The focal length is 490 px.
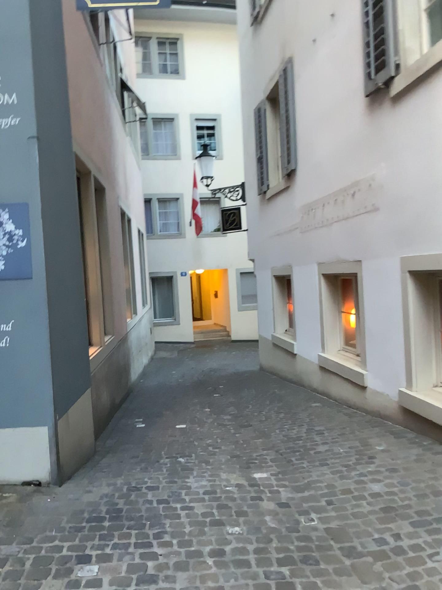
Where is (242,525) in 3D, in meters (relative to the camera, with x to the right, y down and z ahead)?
(0.12, 1.29, 2.66)

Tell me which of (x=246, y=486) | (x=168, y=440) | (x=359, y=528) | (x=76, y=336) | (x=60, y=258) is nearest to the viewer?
(x=359, y=528)

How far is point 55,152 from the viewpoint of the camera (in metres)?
3.64

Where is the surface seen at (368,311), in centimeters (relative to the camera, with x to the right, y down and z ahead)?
(151, 23, 496)

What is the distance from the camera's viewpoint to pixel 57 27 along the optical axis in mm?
3865

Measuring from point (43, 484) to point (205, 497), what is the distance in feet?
3.55

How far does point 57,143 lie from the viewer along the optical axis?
370 centimetres

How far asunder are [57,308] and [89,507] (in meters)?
1.32

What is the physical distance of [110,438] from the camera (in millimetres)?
4562

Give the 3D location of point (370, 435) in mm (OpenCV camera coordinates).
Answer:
(1275, 1243, 4133)

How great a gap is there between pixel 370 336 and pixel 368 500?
2241 mm

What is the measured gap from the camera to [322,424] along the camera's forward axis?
4.73 metres

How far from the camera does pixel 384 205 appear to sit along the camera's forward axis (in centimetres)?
448

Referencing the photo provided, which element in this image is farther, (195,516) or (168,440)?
(168,440)

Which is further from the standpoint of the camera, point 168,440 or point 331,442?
point 168,440

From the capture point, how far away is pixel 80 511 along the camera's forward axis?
2.82 metres

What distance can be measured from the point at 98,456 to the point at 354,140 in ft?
12.6

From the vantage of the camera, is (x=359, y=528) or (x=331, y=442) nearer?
(x=359, y=528)

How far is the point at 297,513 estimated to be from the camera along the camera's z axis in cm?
280

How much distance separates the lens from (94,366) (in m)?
4.69

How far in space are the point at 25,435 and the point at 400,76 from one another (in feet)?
12.9

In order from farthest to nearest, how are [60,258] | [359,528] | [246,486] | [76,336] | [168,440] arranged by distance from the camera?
1. [168,440]
2. [76,336]
3. [60,258]
4. [246,486]
5. [359,528]

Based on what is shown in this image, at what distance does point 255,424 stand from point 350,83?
3.59m
